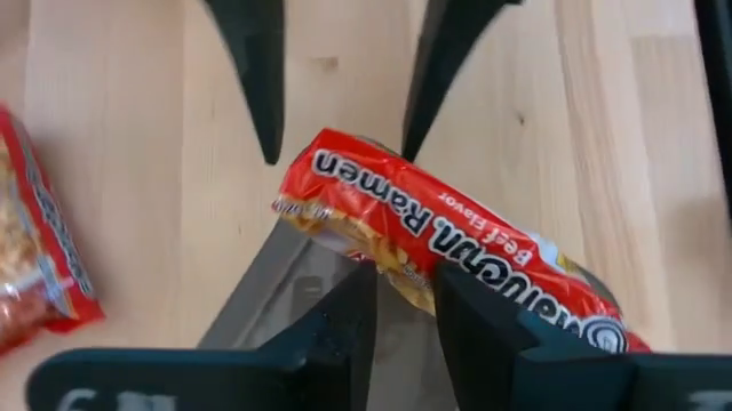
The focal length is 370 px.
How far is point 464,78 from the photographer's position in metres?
0.229

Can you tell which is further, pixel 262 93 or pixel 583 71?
pixel 583 71

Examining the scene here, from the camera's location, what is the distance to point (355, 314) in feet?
0.240

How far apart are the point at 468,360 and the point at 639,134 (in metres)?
0.226

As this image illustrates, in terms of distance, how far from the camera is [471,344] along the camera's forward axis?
0.246ft

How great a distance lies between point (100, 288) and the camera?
0.684ft

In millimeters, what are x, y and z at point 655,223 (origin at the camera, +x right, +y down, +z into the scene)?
(175, 8, 223)

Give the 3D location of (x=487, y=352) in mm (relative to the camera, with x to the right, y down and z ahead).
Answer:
(22, 26, 68)

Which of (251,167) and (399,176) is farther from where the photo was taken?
(251,167)

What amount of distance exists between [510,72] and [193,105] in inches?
7.74

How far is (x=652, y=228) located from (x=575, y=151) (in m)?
0.066

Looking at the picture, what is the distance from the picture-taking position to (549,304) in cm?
10.8

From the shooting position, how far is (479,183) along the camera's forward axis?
0.222 m

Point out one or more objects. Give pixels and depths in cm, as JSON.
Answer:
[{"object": "red Maruchan packet", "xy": [458, 233], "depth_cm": 11.2}]

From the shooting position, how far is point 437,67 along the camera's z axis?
0.446ft

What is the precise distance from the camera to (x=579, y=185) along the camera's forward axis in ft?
0.735

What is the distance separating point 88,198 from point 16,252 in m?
0.047

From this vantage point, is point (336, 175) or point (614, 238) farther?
point (614, 238)
